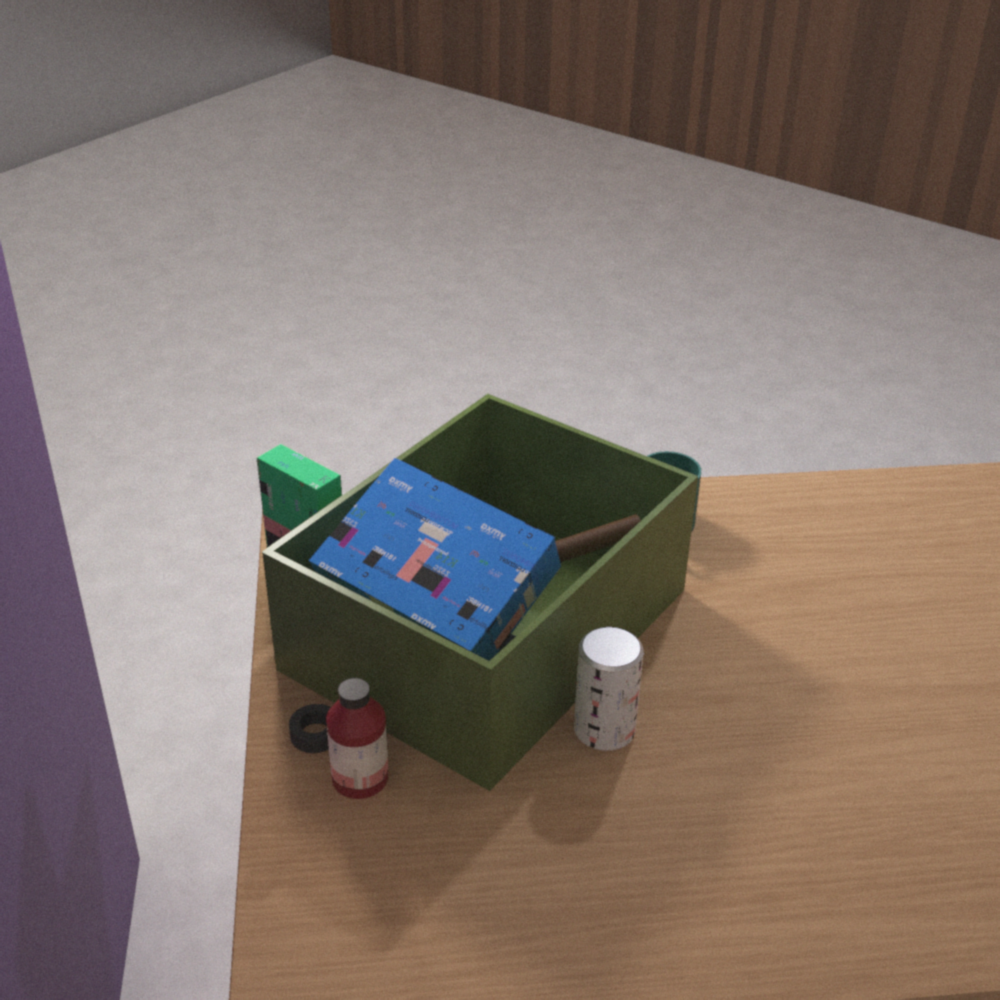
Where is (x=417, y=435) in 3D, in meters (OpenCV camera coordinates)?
(-0.198, -0.155, 3.211)

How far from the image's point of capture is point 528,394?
336.8 centimetres

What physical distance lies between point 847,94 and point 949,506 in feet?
9.18

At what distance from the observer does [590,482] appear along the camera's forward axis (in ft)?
5.35

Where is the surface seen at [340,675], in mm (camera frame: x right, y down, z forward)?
(-171, 188, 1436)

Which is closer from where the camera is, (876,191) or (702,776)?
(702,776)

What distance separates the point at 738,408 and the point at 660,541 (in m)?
1.88

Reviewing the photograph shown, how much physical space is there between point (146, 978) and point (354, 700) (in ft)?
3.16

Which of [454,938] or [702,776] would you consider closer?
[454,938]

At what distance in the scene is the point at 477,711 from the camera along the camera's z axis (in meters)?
1.32

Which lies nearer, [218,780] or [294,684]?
[294,684]

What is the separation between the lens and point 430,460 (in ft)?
5.27

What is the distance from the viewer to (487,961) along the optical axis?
3.966 ft

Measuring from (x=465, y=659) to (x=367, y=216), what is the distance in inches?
123.58

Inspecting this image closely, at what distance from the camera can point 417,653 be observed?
1331 millimetres

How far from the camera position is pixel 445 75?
5.18 m

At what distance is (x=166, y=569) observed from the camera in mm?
2790
